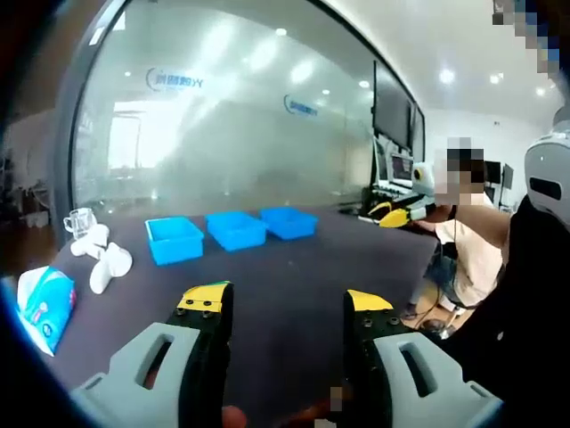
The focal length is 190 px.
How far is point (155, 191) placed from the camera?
560 millimetres

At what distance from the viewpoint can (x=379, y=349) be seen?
0.160 feet

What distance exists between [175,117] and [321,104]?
803 mm

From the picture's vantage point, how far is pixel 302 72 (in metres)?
0.852

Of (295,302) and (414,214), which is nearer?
(295,302)

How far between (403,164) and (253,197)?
4.124ft

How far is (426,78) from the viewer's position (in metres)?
1.671

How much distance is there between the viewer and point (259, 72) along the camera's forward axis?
2.313 feet

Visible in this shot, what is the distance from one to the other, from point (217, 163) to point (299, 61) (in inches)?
28.49

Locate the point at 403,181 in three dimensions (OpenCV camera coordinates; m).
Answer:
(0.912, -0.190, 1.319)

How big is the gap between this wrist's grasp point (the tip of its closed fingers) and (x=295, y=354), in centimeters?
12.3

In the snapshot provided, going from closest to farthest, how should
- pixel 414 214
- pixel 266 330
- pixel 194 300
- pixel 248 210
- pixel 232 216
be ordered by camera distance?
pixel 194 300 → pixel 266 330 → pixel 414 214 → pixel 232 216 → pixel 248 210

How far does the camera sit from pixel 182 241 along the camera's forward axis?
325mm

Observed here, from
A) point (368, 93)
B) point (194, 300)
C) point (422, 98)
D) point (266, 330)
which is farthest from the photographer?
point (422, 98)

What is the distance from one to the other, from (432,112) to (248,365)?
4200mm

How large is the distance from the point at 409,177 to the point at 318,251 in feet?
4.492

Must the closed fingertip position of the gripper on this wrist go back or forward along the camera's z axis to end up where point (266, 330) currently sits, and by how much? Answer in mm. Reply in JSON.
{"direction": "forward", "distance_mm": 75}

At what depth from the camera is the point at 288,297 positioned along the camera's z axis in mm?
272

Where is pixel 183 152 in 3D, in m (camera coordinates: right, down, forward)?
(-0.394, -0.193, 0.602)

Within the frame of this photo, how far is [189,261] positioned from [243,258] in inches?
4.65

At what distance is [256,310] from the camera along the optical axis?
0.234 m

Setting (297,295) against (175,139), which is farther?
(175,139)

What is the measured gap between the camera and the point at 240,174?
780 millimetres

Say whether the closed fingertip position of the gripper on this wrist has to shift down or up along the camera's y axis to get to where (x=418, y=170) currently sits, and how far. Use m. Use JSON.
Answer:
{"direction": "up", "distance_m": 0.119}

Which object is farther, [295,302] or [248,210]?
[248,210]

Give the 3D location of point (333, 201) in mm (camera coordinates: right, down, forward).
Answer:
(287, -21, 1244)

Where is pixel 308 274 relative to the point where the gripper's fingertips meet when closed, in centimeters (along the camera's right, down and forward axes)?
(3.7, 8.2, 22.0)
